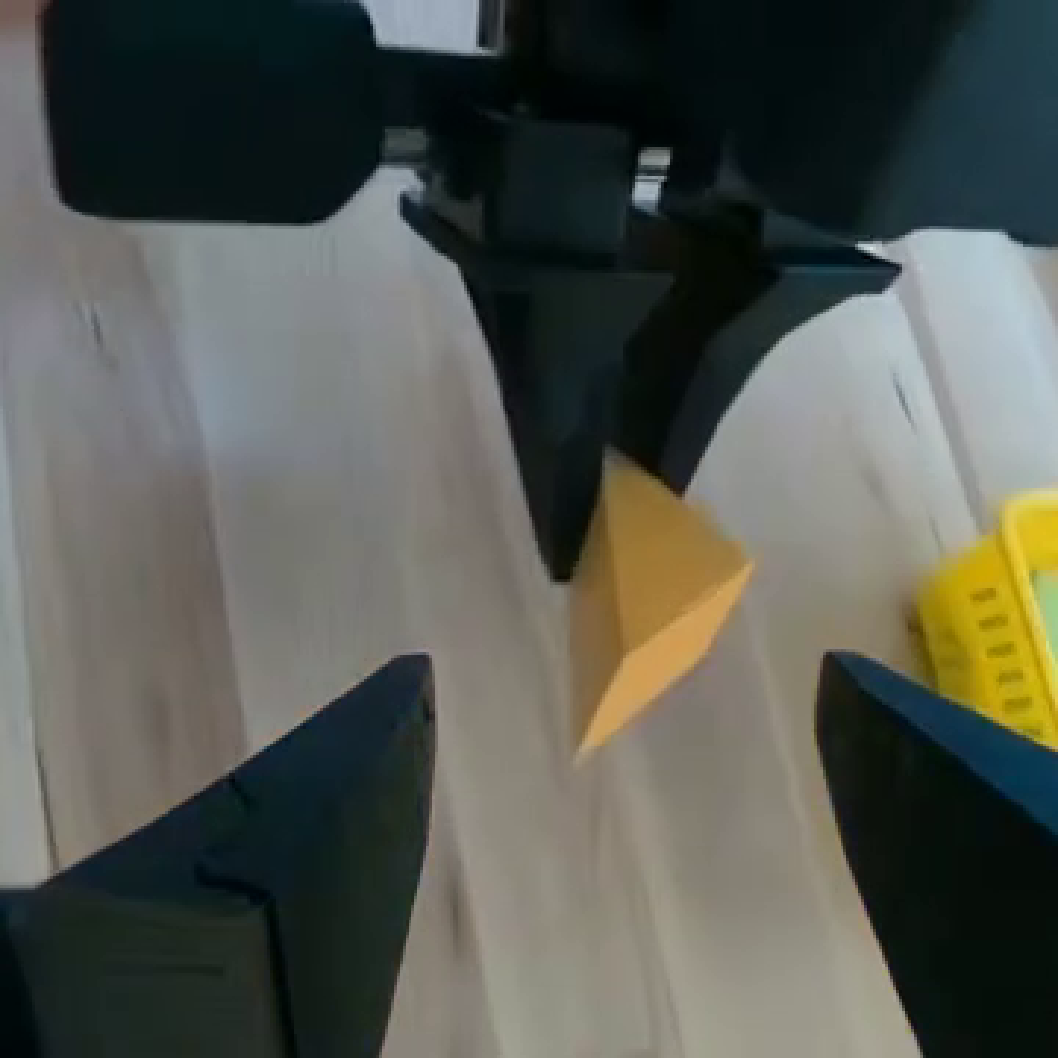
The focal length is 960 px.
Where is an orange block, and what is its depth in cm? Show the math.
Pixel: (662, 571)
Edges: (616, 733), (683, 502)
Span in the image = sqrt((683 - 616)^2 + (733 - 502)^2) = 241 px
Real span ≈ 5.0 cm
Depth = focal length * real span / span in the image = 960 * 5.0 / 241 = 19.9 cm
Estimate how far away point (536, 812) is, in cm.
23.9
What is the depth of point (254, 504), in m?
0.240
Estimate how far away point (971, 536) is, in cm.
30.1
